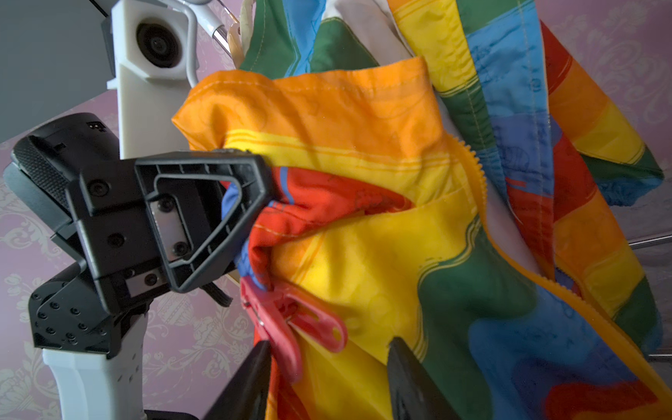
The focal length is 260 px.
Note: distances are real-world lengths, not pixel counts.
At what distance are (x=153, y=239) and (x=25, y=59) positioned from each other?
3.158 ft

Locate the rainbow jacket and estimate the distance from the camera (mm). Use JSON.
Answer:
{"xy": [355, 226], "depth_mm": 101}

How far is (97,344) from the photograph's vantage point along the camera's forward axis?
20.3 cm

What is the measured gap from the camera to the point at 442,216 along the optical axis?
0.11m

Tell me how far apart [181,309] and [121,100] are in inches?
29.81

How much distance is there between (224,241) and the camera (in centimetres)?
10.9

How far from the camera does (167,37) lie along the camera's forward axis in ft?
0.44

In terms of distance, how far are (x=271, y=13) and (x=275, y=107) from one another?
0.10 m

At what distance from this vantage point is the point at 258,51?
162 millimetres

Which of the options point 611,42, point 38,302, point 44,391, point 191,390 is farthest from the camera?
point 191,390

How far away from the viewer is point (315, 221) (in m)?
0.09

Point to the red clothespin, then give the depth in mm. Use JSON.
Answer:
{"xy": [296, 318], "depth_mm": 98}

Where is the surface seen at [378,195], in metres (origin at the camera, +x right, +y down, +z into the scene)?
(0.016, -0.005, 0.102)

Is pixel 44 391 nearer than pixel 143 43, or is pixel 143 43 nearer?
pixel 143 43

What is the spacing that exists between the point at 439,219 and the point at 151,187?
0.440ft

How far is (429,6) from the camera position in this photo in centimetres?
15.1

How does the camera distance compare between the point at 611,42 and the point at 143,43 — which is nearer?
the point at 143,43

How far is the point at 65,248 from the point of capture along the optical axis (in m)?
0.18

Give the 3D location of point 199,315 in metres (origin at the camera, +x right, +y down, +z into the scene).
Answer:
(-0.409, 0.293, 0.758)
